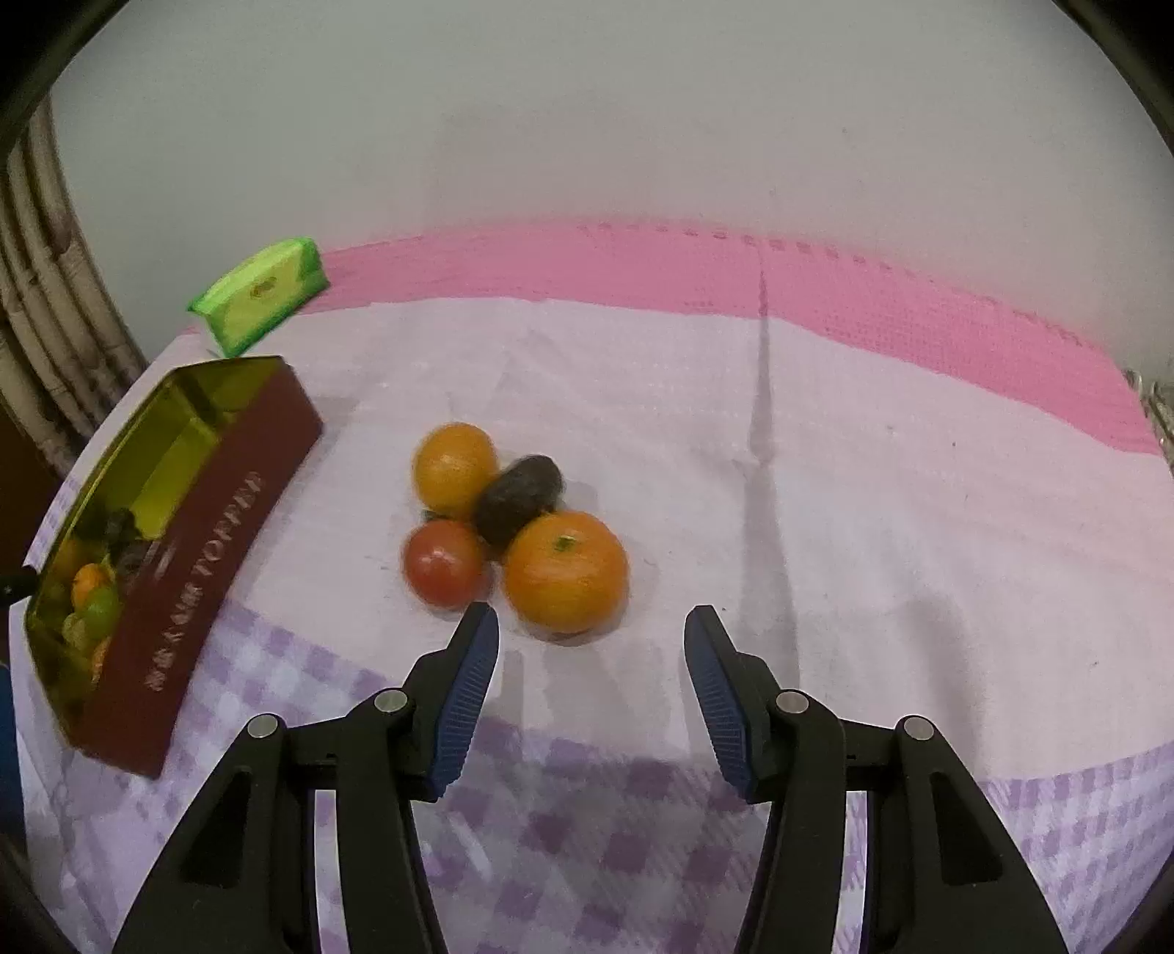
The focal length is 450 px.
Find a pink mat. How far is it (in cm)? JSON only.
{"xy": [808, 294], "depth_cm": 27.4}
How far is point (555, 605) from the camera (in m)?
0.13
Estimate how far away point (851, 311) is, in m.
0.26
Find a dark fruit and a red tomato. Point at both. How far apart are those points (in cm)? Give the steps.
Dark fruit: pixel (518, 496), depth ~ 15.3 cm
Red tomato: pixel (445, 562), depth ~ 14.4 cm
Gap in the image plane ~ 3.2 cm
Depth gap = 15.3 - 14.4 = 0.9 cm
Straight-line distance = sqrt(gap in the image plane**2 + depth gap**2) = sqrt(3.2**2 + 0.9**2) = 3.3 cm
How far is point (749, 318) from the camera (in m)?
0.26
